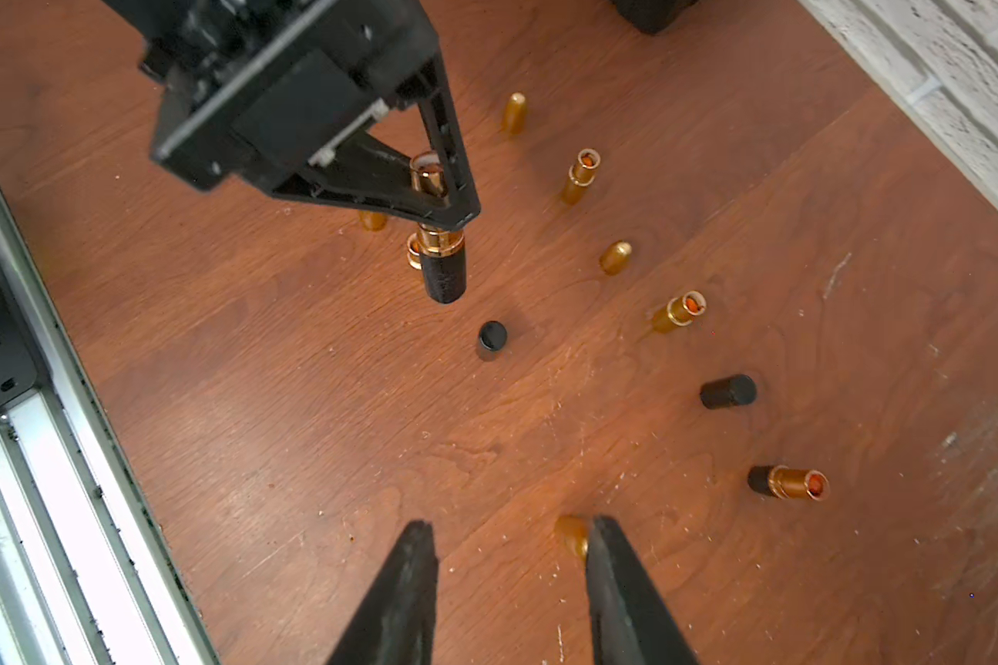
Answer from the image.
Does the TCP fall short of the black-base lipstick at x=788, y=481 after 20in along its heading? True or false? False.
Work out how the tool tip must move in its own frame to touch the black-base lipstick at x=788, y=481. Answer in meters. 0.177m right; 0.190m down; 0.186m forward.
